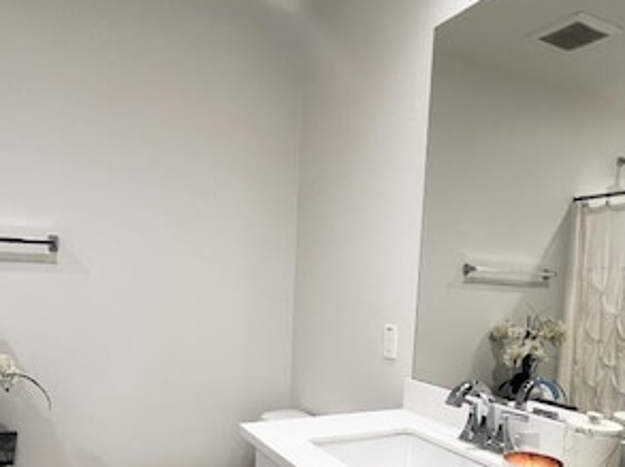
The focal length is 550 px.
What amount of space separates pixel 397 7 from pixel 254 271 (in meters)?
1.14

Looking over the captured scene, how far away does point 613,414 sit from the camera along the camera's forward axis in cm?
122

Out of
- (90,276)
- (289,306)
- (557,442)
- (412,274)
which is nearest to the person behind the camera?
(557,442)

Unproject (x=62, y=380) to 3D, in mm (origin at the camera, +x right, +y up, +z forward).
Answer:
(-978, -586, 2048)

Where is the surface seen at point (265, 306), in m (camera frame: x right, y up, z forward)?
(-0.22, -0.35, 2.45)

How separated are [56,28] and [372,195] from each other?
51.6 inches

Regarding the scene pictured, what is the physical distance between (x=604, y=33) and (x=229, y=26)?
152 cm

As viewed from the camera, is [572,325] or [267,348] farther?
[267,348]

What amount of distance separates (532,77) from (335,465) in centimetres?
113

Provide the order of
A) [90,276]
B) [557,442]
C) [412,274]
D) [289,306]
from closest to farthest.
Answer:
[557,442], [412,274], [90,276], [289,306]

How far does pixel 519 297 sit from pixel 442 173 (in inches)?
17.5

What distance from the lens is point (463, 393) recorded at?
4.95 ft

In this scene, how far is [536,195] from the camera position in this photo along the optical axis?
1.50m

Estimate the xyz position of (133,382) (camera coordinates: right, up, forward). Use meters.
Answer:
(-0.74, -0.63, 2.17)

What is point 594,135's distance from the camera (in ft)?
4.56

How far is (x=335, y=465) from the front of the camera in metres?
1.20

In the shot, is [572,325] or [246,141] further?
[246,141]

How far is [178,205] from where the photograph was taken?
2308 mm

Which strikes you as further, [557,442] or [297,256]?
[297,256]

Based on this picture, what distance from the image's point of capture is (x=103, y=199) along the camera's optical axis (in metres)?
2.18

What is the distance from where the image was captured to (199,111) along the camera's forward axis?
93.6 inches

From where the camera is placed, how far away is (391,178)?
1.92 metres

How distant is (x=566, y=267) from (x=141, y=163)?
5.28 feet
